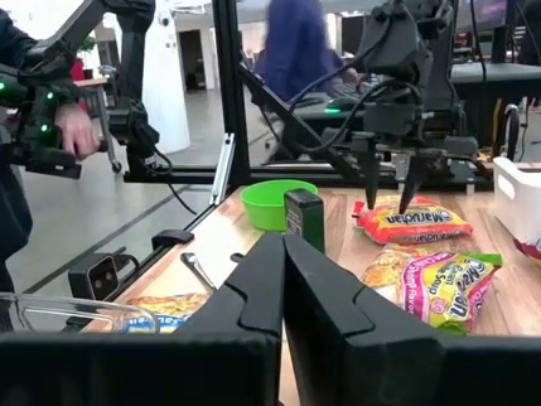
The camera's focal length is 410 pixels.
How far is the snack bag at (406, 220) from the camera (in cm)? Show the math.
True size: about 13.4 cm
Edges: (356, 220), (462, 220)
Size in the image = 462 - 356 = 106 px
Depth = focal length * true size / size in the image = 410 * 13.4 / 106 = 51.8 cm
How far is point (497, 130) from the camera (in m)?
1.233
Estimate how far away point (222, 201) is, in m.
0.765
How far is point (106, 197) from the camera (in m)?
3.509
